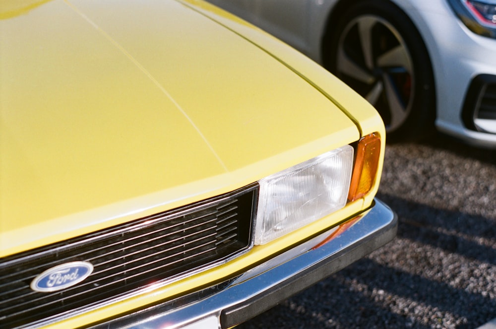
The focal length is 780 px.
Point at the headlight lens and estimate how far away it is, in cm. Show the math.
Pixel: (302, 193)
Edge pixels: (255, 232), (352, 158)
Apparent span = √((352 - 255)² + (232 - 158)²) = 122 px
Actual span ≈ 26.7 cm
Depth = focal length × actual span / apparent span = 780 × 26.7 / 122 = 170.7 cm
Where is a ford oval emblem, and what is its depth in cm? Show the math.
Pixel: (62, 276)
Edge pixels: (31, 287), (92, 266)
Apparent span = √((92 - 31)² + (287 - 266)²) = 65 px
Actual span ≈ 12.3 cm
Depth = focal length × actual span / apparent span = 780 × 12.3 / 65 = 147.6 cm
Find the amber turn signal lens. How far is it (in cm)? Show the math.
Pixel: (365, 166)
Edge pixels: (356, 199), (374, 133)
Apparent span = √((374 - 356)² + (199 - 133)²) = 68 px
Actual span ≈ 15.6 cm
Depth = focal length × actual span / apparent span = 780 × 15.6 / 68 = 178.9 cm
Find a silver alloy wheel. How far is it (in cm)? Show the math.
Pixel: (378, 67)
Edge pixels: (355, 17), (403, 123)
Apparent span = √((403 - 355)² + (123 - 17)²) = 116 px
Actual span ≈ 41.7 cm
Depth = focal length × actual span / apparent span = 780 × 41.7 / 116 = 280.4 cm
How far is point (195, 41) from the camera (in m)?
1.93
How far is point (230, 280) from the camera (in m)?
1.66
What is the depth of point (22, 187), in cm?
146.1
